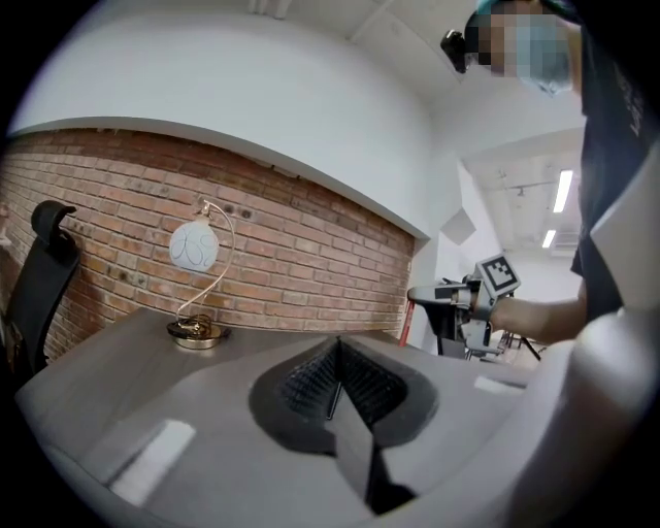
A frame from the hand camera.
distance camera the point at [321, 147]
=> 0.553 m.
Distance of the point at [251, 172] from the lens?
=> 0.552 m.
How much distance separates the camera from the point at [270, 312]?
=> 0.606 m.
please estimate depth for the point at [286, 268]
=> 0.637 m.
Is the point at [239, 166] more in the foreground than the point at [361, 328]? (Y/N)
=> Y.
The point at [342, 307] is how far from the camera?
=> 0.775 m.
Find the distance between the point at [286, 268] and the point at [239, 166].
=> 0.474 m.
